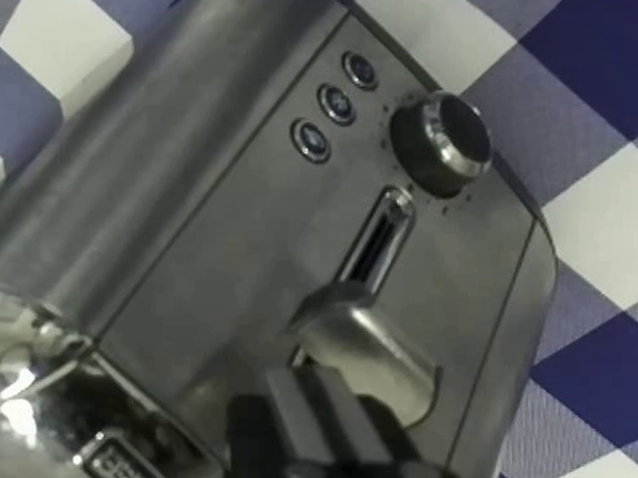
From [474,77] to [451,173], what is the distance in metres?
0.053

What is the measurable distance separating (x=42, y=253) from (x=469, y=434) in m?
0.116

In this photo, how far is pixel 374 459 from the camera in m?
0.140

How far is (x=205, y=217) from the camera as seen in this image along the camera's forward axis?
214 millimetres

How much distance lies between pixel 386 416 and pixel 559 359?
0.216 m

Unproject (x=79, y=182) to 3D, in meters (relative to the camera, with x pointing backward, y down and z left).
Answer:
(-0.216, -0.013, 0.055)

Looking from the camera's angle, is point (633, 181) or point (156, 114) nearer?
point (156, 114)

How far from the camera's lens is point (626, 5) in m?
0.294

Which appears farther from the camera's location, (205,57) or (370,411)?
(205,57)

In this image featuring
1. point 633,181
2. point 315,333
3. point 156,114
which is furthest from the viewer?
point 633,181

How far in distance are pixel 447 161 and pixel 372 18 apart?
6.5cm

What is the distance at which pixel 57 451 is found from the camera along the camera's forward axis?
0.574 feet

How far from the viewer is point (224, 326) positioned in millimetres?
200

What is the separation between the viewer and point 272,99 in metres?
0.252

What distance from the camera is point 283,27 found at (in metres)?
0.276

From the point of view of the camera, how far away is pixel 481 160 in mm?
281

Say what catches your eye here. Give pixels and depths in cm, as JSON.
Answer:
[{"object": "silver toaster", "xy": [189, 208], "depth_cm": 21.3}, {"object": "round knob", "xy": [442, 143], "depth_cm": 27.3}]

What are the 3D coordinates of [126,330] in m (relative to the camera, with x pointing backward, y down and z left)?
(-0.182, 0.018, 0.037)
